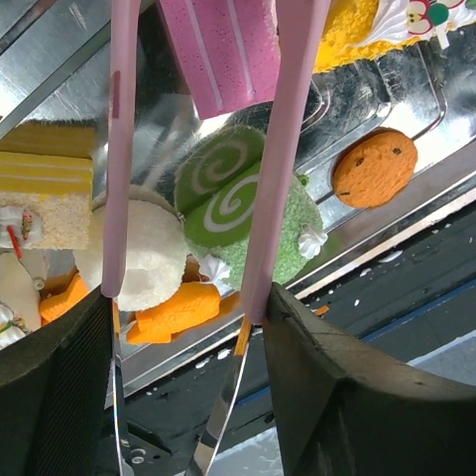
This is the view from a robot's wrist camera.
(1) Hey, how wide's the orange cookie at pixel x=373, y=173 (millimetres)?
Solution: 42 millimetres.
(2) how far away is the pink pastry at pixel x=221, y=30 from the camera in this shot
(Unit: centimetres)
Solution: 14.0 centimetres.
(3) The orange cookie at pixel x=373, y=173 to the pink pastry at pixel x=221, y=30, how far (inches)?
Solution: 4.4 inches.
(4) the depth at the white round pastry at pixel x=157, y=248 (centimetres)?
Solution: 19.5 centimetres.
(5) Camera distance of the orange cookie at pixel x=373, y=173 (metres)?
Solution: 0.210 metres.
